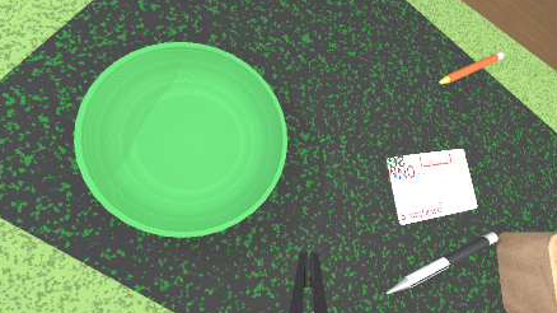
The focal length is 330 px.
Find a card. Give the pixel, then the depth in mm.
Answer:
(430, 185), 270 mm

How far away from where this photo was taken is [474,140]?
295mm

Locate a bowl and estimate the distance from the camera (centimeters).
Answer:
[181, 139], 21.5 centimeters

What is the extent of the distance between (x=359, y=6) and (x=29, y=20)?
0.238m

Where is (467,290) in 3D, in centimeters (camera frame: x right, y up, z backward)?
(15.5, -10.9, -26.3)

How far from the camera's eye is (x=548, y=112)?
337 millimetres

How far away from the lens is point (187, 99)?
220mm

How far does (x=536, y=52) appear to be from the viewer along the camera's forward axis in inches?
69.32

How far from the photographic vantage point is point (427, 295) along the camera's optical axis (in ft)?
0.825

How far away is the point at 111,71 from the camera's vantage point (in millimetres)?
191

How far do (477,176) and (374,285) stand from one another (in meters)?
0.143

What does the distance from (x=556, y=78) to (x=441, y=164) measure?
0.719 feet

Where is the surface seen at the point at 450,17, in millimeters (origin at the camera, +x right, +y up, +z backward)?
(178, 143, -317)

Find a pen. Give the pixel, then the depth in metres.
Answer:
[444,262], 0.252 metres

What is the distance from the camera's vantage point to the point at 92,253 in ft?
0.640

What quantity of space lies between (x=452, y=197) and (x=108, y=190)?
0.839ft

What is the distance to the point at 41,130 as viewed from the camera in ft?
0.649
